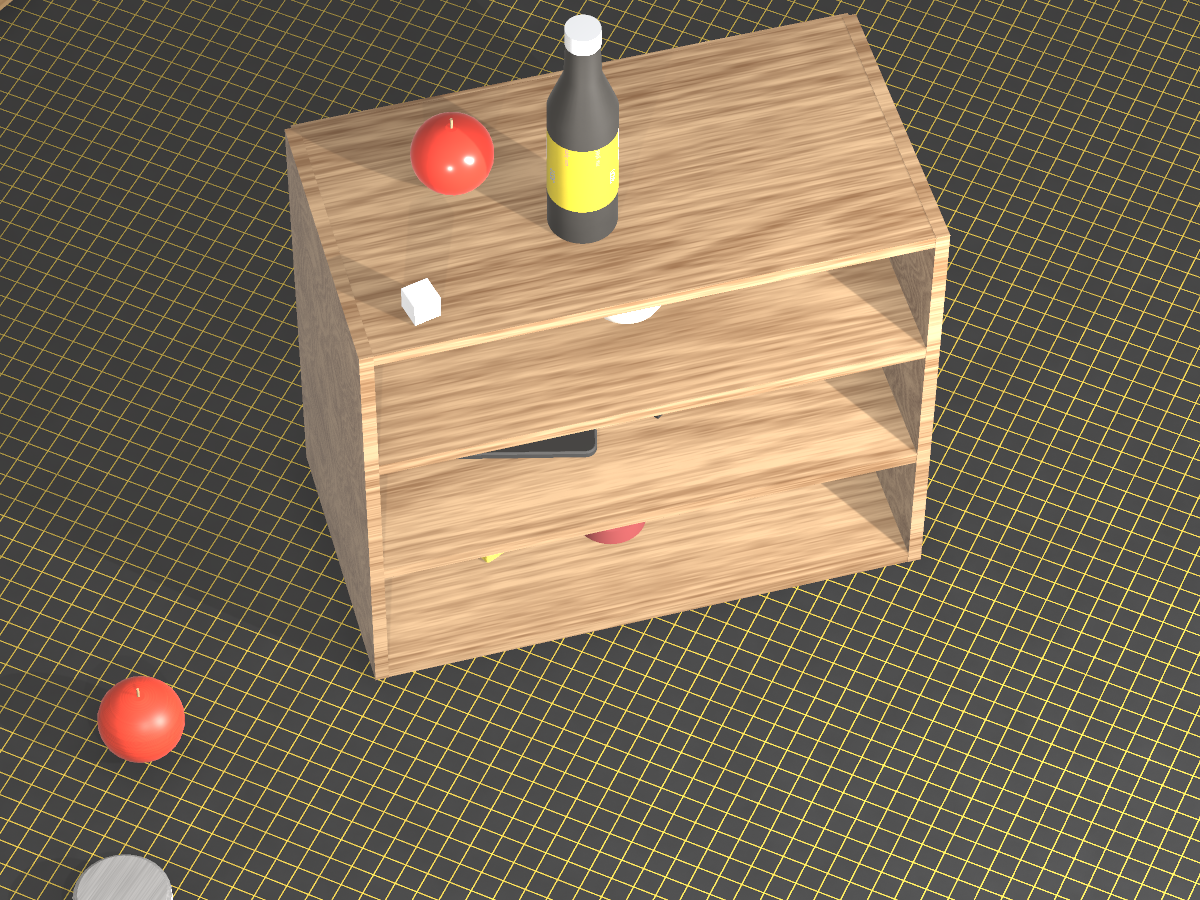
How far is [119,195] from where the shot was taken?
15.746 ft

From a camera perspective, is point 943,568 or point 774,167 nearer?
point 774,167

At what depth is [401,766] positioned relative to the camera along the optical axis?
14.380 ft

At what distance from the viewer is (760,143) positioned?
13.915 feet

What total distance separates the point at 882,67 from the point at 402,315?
0.94 meters

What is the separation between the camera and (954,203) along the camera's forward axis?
479.8 cm

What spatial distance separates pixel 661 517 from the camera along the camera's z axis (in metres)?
4.37

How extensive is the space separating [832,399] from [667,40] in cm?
62.4

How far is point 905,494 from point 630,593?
264 mm

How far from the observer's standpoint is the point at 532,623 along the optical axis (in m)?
4.47

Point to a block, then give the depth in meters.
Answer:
(421, 301), 4.097 meters

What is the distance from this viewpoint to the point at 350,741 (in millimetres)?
4400

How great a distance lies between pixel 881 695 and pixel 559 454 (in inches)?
14.21

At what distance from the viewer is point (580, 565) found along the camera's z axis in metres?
4.51

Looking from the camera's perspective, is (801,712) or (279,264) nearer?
(801,712)

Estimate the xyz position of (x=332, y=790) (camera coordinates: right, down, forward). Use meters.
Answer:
(-0.235, 0.299, 4.367)

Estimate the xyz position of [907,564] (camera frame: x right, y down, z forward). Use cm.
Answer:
(28.0, 10.4, 452.5)
